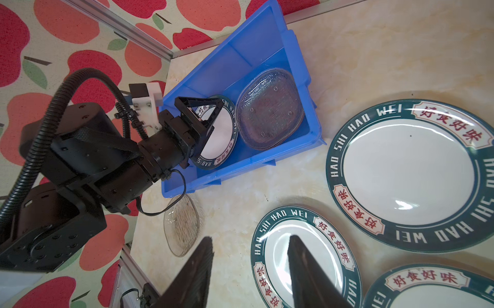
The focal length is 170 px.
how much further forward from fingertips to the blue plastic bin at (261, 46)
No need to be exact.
Approx. 34cm.
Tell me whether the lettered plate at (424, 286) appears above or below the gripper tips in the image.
Below.
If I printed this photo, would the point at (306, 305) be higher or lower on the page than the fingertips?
Lower.
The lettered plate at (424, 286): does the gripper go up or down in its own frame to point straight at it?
Down.
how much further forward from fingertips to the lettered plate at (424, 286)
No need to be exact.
Approx. 5cm.
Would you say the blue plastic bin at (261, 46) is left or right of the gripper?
Right.
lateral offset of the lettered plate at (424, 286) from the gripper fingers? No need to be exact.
Right: 21cm.
